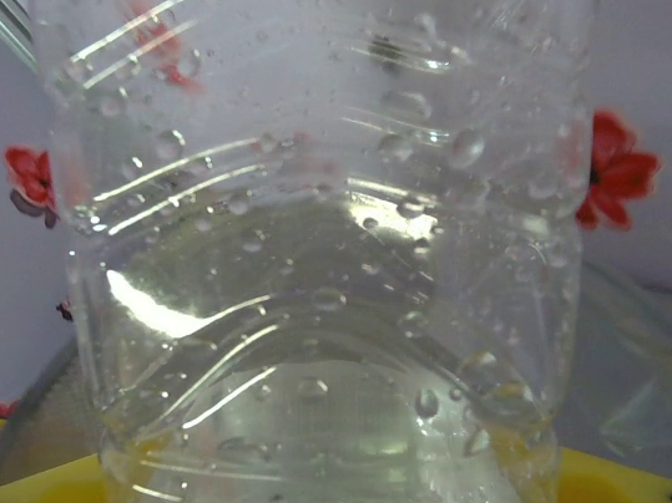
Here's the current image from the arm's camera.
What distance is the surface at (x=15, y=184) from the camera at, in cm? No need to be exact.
61
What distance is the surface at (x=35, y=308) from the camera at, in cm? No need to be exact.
66
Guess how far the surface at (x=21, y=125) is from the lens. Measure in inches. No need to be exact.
24
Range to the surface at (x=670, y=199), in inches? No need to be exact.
14
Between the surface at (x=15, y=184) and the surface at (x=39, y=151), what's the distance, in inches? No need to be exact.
2
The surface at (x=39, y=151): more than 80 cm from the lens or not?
No.
